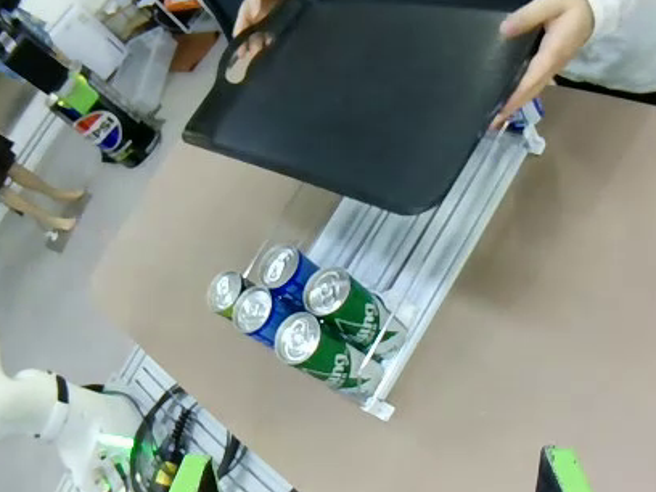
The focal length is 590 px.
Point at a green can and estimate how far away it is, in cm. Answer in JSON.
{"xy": [306, 344], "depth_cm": 54.0}
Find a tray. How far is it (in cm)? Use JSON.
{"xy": [381, 76], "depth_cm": 59.0}
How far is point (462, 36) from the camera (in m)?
0.562
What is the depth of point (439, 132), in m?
0.517
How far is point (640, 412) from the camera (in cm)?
50.8
